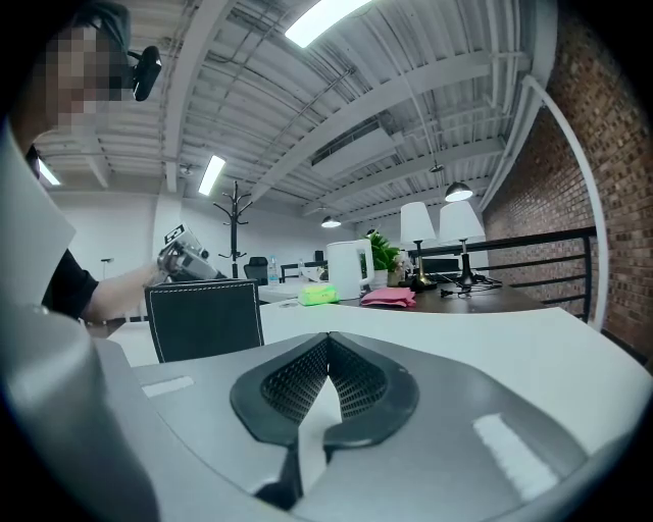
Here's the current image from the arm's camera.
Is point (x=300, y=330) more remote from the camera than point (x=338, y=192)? Nope.
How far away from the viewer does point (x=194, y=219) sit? I'd say 2.57 metres.
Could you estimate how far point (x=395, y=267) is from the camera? Around 0.75 metres.
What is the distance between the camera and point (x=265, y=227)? Close to 3.77 metres.
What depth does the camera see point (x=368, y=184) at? Roughly 3.34 metres.
